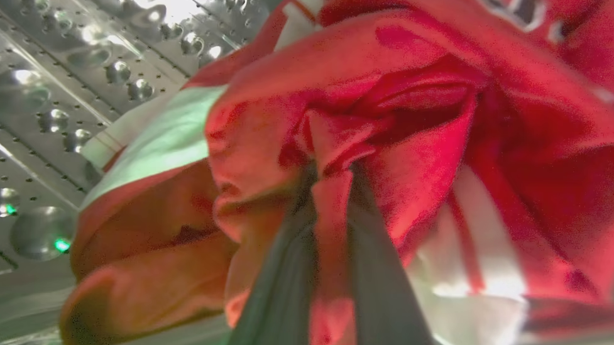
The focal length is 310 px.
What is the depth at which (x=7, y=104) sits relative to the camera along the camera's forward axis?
7.73 inches

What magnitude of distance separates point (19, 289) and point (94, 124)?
10.2 cm

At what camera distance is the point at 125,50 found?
231 millimetres

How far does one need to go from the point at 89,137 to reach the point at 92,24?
0.086 meters

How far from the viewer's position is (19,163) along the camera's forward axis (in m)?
0.193

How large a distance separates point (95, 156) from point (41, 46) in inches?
3.46

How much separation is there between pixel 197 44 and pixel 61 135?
0.111 meters

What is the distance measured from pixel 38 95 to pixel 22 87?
10 millimetres

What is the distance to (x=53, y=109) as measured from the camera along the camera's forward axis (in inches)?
8.14

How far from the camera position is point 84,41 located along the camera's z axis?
0.223m

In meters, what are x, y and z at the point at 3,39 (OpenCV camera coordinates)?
(-0.193, -0.084, 0.201)

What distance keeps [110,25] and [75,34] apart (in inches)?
0.92

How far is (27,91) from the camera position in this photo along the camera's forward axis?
20.3cm

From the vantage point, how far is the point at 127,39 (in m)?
0.233

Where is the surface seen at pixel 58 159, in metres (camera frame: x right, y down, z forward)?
(-0.152, -0.008, 0.202)

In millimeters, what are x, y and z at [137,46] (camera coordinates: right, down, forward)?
(-125, -93, 234)

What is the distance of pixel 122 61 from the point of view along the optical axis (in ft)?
0.752

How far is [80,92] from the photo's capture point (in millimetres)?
215
